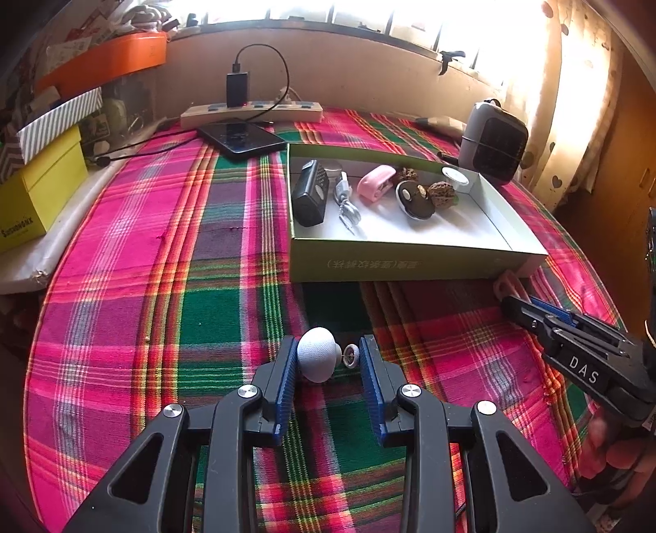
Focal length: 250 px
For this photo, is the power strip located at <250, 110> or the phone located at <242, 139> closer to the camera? The phone is nearer the lens.
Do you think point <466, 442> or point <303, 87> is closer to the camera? Point <466, 442>, I think.
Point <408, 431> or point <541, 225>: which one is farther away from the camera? Point <541, 225> is further.
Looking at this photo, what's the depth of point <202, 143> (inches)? I'd estimate 11.2 inches.
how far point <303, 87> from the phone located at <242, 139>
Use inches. About 12.3 inches, straight-line.
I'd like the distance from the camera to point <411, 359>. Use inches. Close to 5.3 inches.
